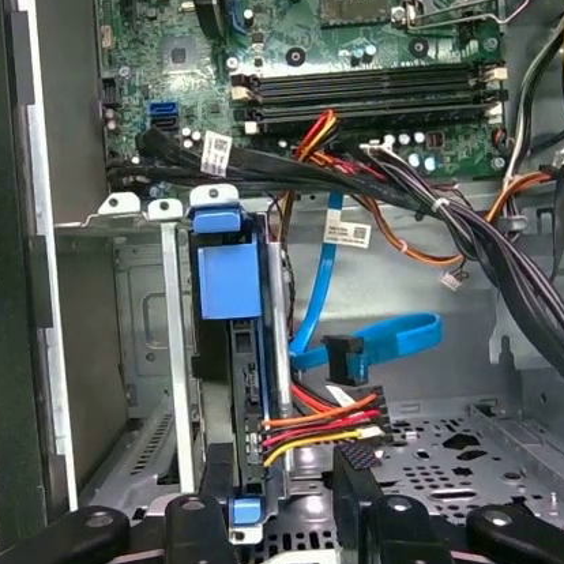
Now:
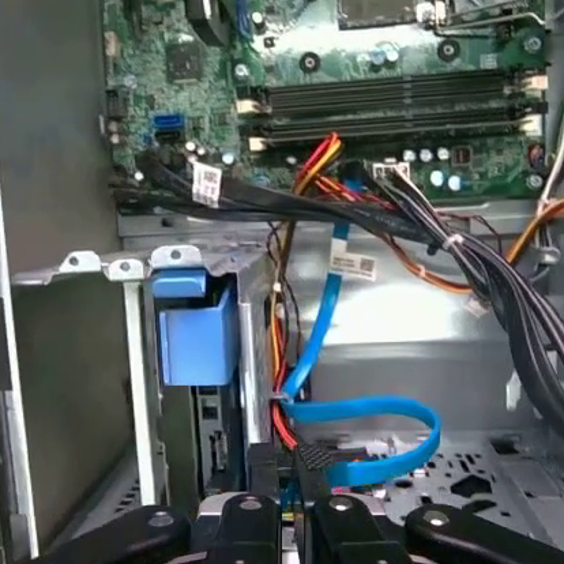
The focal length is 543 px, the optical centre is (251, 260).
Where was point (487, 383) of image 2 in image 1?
[462, 351]
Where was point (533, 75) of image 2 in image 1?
[494, 68]
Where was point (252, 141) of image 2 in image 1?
[248, 124]
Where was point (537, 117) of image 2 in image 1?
[499, 105]
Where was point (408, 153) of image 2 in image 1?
[388, 137]
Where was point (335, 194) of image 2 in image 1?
[330, 167]
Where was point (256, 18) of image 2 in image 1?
[247, 14]
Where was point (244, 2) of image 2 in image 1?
[235, 0]
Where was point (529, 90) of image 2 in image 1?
[490, 82]
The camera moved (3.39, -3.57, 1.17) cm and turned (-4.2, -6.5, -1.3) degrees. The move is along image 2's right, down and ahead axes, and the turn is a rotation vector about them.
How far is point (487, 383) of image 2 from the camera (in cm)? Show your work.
Same point in image 1: (462, 351)
Lens distortion: small
With the camera's turn undone = (462, 351) rotated by (4.2, 6.5, 1.3) degrees = (532, 320)
Parallax in y = 320 - 383 = -63 px
Pixels from centre = 320 - 260 = 60 px
Depth = (focal length * move down - pixels from centre * move ahead) / parallax = (543 * (-3.57) - 60 * 1.17) / (-63) = (-1938.51 - 70.2) / (-63) = -2008.71 / (-63) = 31.9 cm
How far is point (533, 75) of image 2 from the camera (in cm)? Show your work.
Same point in image 1: (494, 68)
Lens distortion: small
With the camera's turn undone = (494, 68) rotated by (4.2, 6.5, 1.3) degrees = (587, 15)
Parallax in y = 15 - 75 = -60 px
Pixels from centre = 15 - 260 = -245 px
Depth = (focal length * move down - pixels from centre * move ahead) / parallax = (543 * (-3.57) - (-245) * 1.17) / (-60) = (-1938.51 - (-286.65)) / (-60) = -1651.86 / (-60) = 27.5 cm
